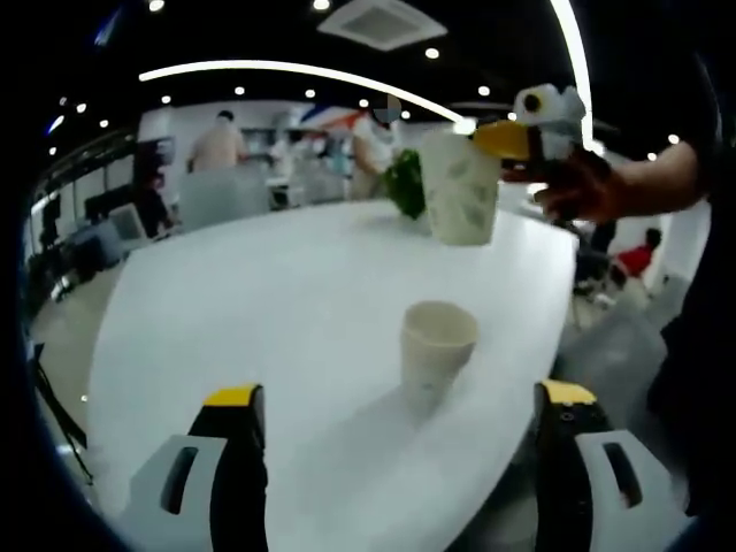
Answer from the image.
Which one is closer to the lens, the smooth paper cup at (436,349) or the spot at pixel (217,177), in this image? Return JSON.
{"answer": "smooth paper cup at (436,349)"}
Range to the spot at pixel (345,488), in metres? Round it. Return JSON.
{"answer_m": 0.16}
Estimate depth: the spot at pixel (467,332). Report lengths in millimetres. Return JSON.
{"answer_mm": 225}
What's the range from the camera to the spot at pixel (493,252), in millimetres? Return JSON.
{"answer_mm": 801}
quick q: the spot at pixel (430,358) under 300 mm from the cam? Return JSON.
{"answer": true}
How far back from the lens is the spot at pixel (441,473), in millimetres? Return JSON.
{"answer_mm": 183}
